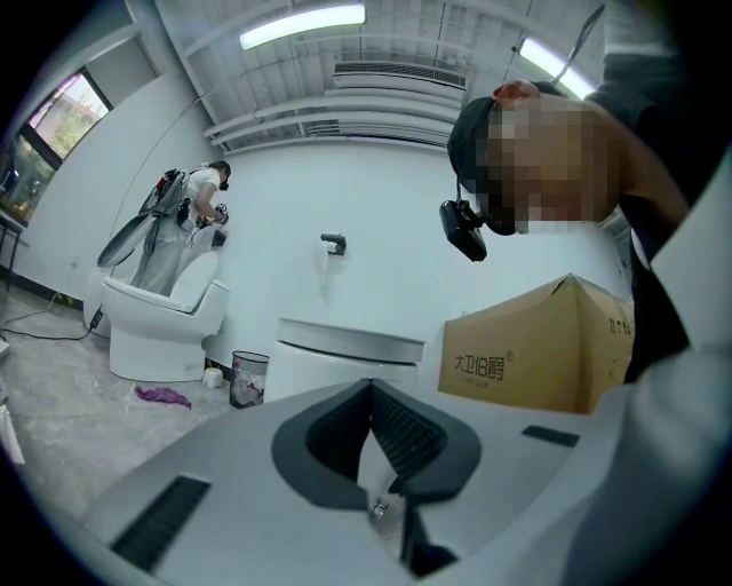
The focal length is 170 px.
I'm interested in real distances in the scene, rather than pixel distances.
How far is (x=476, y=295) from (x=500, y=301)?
0.207 metres

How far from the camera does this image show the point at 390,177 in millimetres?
1375

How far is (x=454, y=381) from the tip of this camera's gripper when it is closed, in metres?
0.831

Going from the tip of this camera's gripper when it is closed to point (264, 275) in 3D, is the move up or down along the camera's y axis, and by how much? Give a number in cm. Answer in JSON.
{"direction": "up", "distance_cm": 18.6}

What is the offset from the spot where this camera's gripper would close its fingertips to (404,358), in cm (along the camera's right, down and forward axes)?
(5.1, 4.7, 14.5)

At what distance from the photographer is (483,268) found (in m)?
1.123

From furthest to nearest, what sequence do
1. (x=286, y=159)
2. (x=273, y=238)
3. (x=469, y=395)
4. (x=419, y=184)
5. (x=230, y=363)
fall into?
(x=286, y=159), (x=419, y=184), (x=273, y=238), (x=230, y=363), (x=469, y=395)

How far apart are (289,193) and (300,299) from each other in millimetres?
996

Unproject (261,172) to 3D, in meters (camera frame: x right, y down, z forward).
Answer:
(-1.131, -1.313, 1.466)

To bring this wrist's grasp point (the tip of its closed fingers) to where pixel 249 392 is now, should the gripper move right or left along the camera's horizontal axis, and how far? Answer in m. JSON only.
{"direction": "left", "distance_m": 0.578}

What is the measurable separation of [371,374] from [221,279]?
1471mm

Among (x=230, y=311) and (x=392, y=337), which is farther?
(x=230, y=311)

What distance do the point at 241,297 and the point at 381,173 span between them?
155.8 cm

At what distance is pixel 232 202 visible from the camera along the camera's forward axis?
1.356 m

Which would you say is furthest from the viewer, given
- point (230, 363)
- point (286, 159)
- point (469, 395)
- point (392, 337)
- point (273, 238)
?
point (286, 159)

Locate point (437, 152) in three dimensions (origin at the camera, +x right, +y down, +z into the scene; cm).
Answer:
(78.4, -155.8, 151.3)

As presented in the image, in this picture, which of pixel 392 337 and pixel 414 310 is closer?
pixel 392 337

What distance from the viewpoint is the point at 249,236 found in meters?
1.223

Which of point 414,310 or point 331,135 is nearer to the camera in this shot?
point 414,310

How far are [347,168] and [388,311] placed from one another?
1.381 m

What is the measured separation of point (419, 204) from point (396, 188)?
0.252 metres

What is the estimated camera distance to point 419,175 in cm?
138.8

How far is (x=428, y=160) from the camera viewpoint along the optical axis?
1.464 meters

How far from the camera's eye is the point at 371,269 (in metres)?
1.123

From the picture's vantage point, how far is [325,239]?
1087 mm

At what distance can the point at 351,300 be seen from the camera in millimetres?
1067

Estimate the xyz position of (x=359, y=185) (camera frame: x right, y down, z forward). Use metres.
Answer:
(-0.057, -0.929, 1.345)
